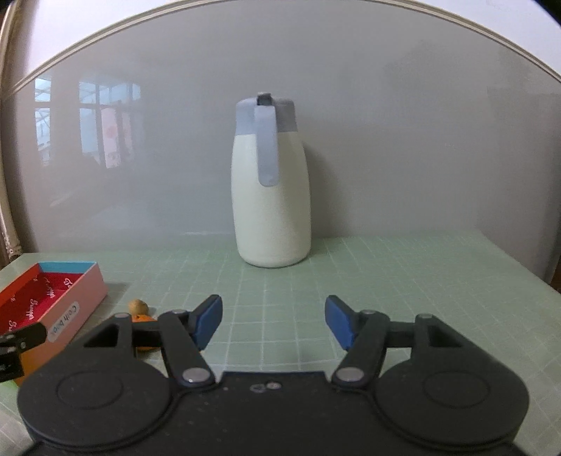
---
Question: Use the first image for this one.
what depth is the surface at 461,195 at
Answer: Roughly 50.3 cm

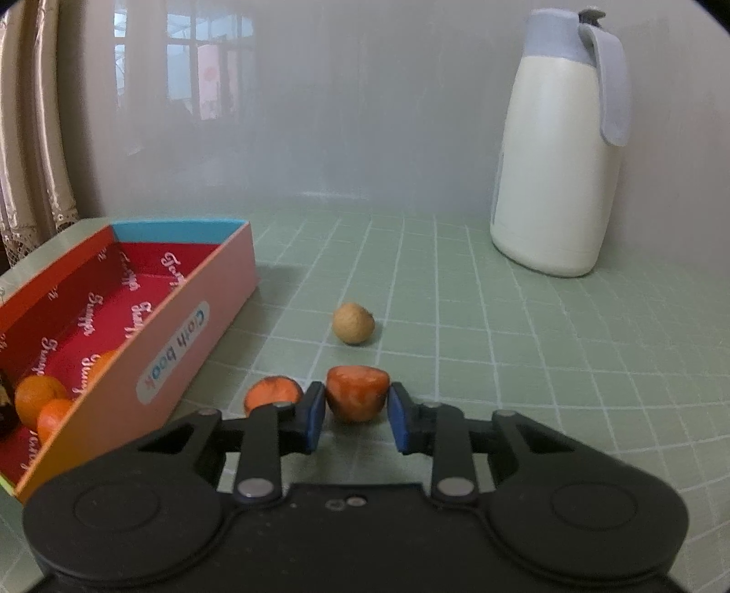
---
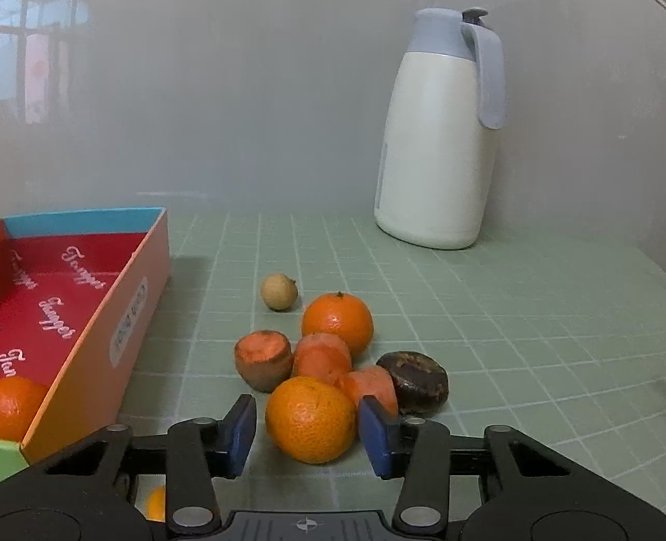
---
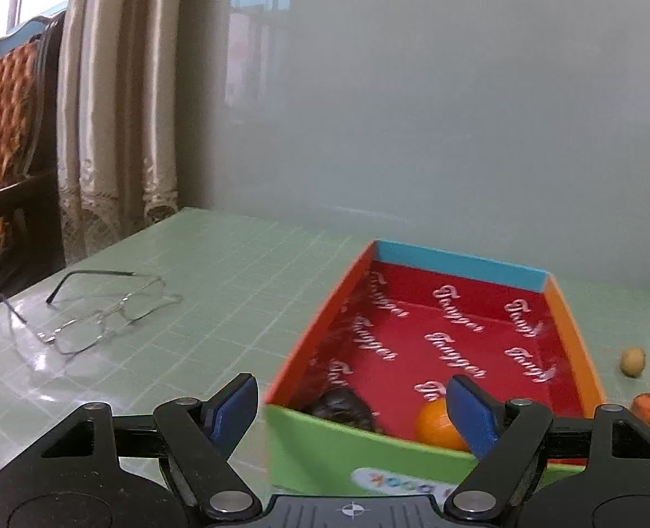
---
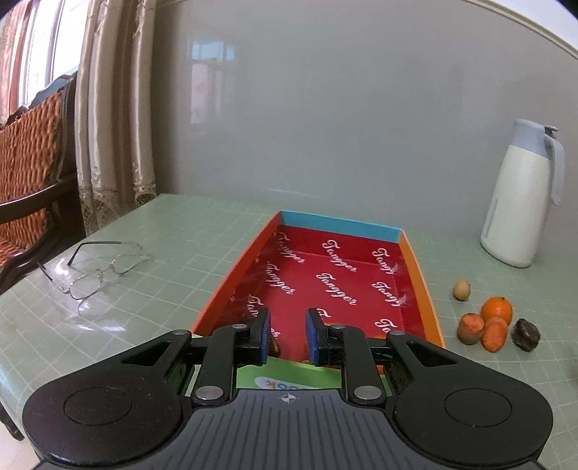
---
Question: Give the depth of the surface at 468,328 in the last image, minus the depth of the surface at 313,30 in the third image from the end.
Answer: -20.9 cm

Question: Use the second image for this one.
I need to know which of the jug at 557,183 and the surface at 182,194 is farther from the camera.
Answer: The surface at 182,194

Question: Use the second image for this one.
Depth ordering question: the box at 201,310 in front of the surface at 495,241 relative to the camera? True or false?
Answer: True

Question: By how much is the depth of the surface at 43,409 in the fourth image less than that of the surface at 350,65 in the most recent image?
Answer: 21.7 cm

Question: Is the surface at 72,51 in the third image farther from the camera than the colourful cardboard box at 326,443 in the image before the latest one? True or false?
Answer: True

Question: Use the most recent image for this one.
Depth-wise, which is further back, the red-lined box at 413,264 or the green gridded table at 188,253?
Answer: The green gridded table

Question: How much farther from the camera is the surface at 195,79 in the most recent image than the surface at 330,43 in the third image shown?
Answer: 8.1 cm

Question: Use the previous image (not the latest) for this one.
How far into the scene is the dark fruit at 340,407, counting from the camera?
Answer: Roughly 21.0 cm

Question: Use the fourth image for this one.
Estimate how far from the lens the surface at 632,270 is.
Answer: Roughly 48.4 cm

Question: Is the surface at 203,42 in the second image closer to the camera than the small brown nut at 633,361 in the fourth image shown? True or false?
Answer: False

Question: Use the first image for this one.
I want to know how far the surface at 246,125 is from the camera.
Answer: Roughly 36.3 cm

